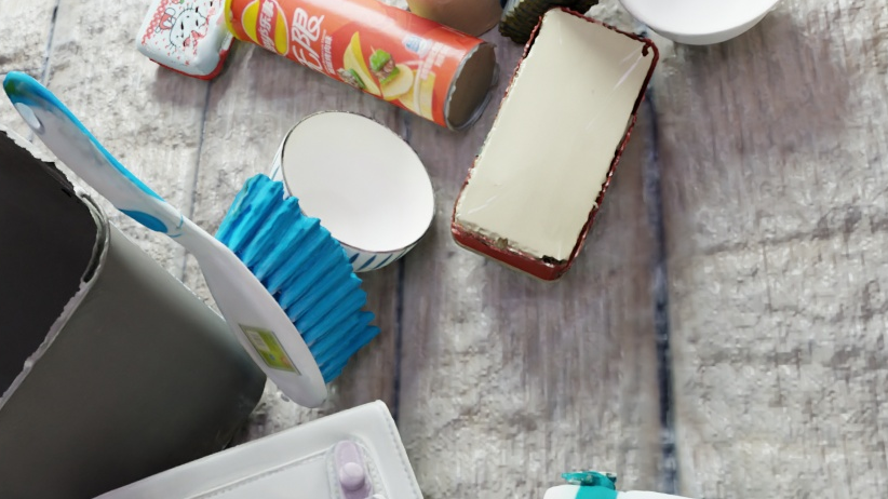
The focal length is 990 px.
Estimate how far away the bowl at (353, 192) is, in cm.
69.3
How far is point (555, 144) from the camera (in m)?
0.61
